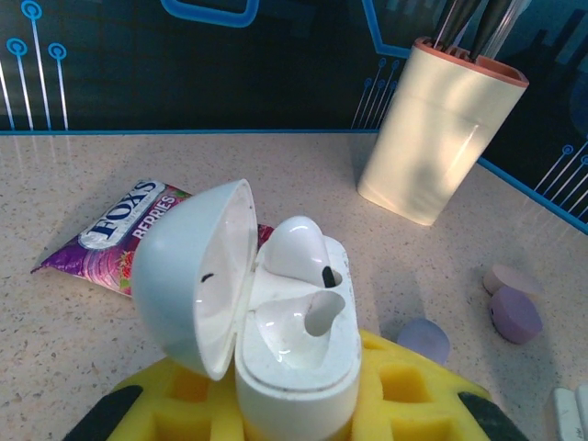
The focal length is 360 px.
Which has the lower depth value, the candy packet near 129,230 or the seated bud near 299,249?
seated bud
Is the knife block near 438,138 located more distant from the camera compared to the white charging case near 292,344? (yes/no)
Yes.
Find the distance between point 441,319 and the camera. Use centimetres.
35.4
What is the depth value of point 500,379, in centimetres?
31.4
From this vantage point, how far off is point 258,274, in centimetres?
7.2
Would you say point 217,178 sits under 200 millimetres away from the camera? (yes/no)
No.
